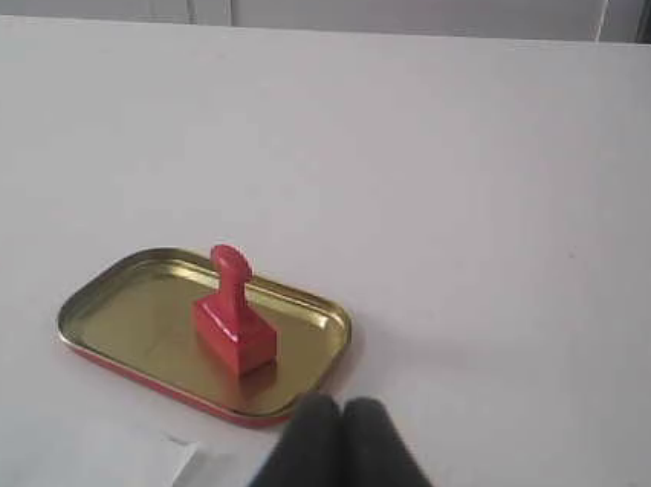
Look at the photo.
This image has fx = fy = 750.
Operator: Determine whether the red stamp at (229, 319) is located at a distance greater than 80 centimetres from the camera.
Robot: nope
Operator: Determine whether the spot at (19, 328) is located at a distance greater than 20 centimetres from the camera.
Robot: yep
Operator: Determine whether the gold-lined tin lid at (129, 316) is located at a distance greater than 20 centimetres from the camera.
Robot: yep
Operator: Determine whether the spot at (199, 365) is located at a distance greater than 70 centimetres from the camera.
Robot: nope
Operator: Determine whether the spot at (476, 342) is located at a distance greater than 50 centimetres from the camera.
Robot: nope
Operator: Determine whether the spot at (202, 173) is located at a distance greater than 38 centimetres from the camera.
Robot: yep
